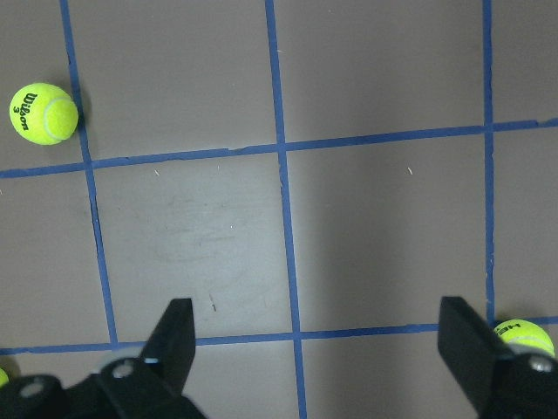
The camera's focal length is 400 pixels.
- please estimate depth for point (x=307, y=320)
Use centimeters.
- 51.2 cm
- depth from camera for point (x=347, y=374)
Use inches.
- 20.4 in
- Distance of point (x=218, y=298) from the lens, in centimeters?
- 51.9 cm
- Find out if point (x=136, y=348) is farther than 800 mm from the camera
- no
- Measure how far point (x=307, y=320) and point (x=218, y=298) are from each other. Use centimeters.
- 11.7 cm
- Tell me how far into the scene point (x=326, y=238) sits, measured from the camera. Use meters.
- 0.498 m
